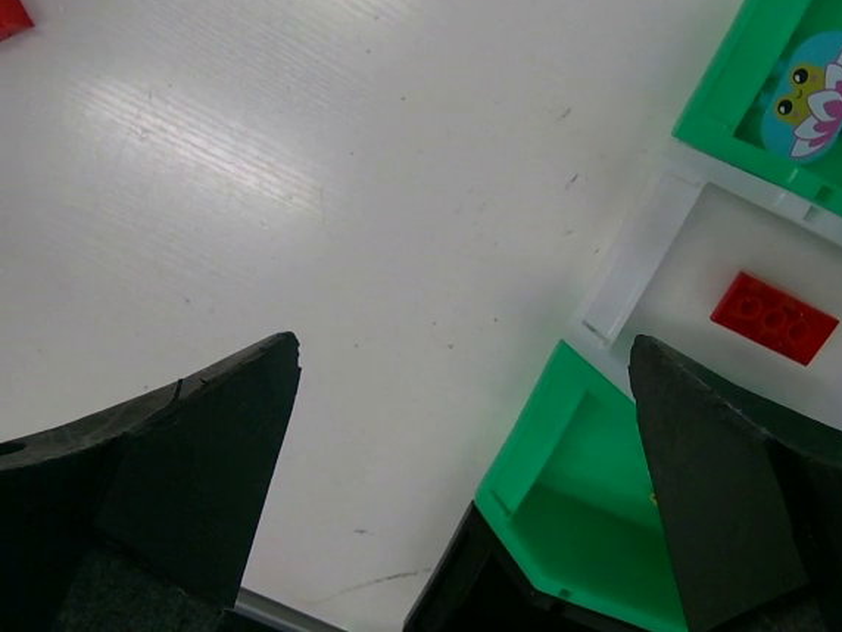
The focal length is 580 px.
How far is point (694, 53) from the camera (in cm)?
30.1
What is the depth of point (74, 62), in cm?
31.0
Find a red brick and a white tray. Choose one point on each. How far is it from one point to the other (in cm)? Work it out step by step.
Red brick: pixel (773, 317), depth ≈ 31.9 cm
White tray: pixel (648, 240), depth ≈ 29.2 cm
Offset across the image ≈ 8.8 cm
Depth offset = 31.9 - 29.2 = 2.7 cm
Total distance = √(offset across the image² + depth offset²) = √(8.8² + 2.7²) = 9.2 cm
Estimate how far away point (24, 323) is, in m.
0.360
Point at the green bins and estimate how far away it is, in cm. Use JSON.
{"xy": [744, 65], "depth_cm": 26.6}
